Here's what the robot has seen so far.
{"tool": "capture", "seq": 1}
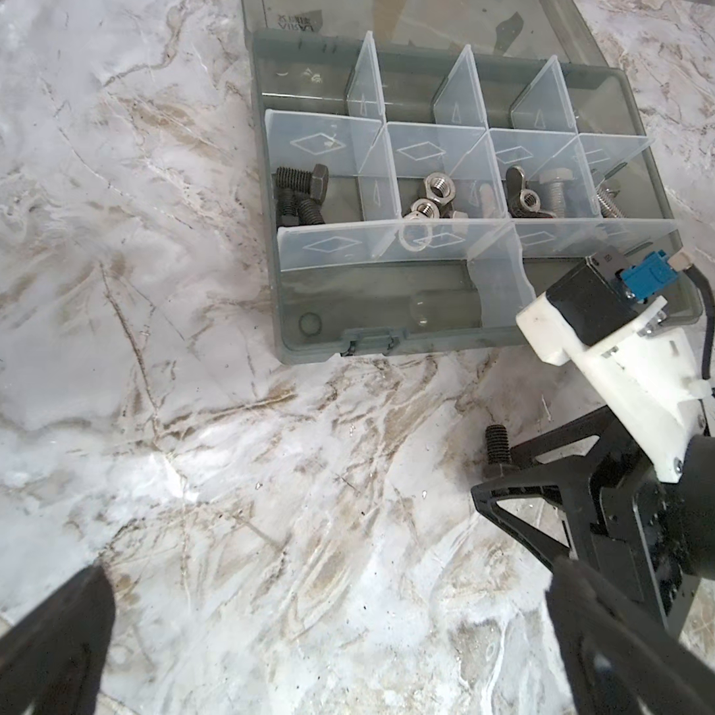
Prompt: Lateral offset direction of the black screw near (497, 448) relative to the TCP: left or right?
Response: right

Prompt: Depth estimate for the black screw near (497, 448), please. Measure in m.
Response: 0.283

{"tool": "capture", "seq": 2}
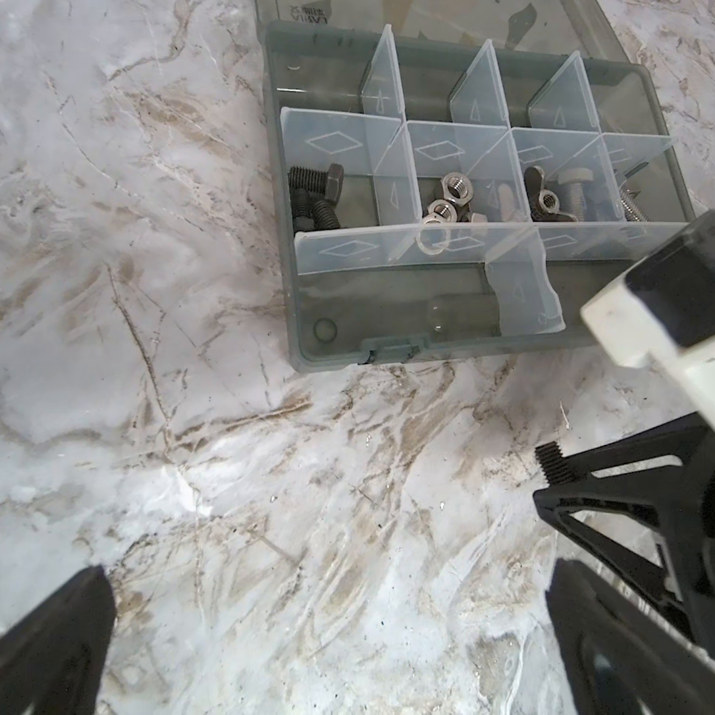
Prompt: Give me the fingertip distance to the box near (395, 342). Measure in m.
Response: 0.149

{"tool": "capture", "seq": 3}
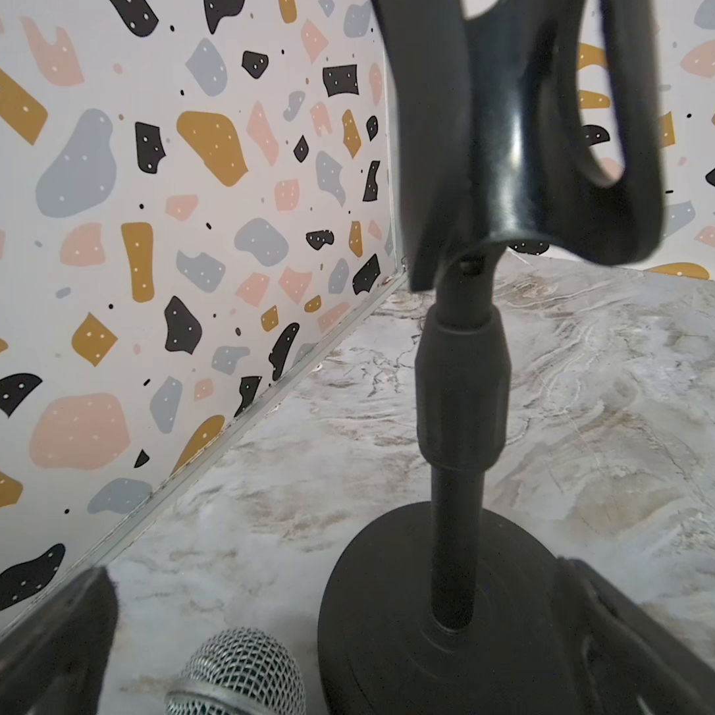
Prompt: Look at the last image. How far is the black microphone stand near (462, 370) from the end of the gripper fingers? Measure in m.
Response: 0.054

